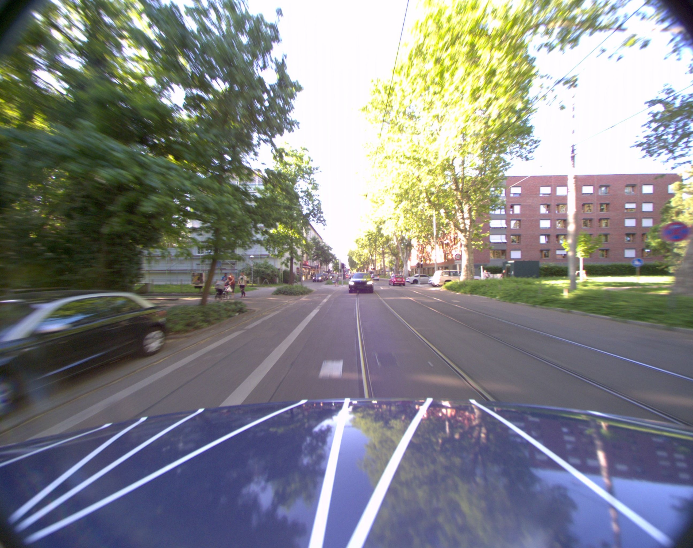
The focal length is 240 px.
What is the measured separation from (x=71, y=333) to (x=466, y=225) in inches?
961

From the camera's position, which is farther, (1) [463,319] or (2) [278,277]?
(2) [278,277]

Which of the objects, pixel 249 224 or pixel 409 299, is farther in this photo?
pixel 409 299

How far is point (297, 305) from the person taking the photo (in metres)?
13.7

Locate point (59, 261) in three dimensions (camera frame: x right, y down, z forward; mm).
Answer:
(-11433, -609, 9636)

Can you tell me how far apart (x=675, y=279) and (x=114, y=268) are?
21.0 m

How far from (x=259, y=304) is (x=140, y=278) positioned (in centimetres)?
566

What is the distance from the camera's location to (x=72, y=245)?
10775 millimetres

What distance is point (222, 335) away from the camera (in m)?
7.46

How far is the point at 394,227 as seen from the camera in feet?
83.6

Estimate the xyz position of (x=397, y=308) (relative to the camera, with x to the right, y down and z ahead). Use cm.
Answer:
(230, 147, 1128)

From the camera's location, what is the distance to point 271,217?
32.7 ft

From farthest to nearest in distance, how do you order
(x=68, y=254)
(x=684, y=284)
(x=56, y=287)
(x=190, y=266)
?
(x=190, y=266) > (x=68, y=254) > (x=56, y=287) > (x=684, y=284)

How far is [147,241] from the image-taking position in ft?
39.8

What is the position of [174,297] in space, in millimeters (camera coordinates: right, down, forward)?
(-12740, 1491, 17885)

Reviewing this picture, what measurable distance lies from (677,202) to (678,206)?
1.68 ft

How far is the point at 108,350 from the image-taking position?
13.6 ft

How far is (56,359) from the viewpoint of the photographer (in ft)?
11.1

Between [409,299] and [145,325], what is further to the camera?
[409,299]

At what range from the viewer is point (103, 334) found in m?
4.06

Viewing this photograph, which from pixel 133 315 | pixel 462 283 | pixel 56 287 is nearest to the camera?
pixel 133 315

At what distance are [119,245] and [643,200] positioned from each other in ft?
261

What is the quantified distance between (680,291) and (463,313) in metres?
6.47
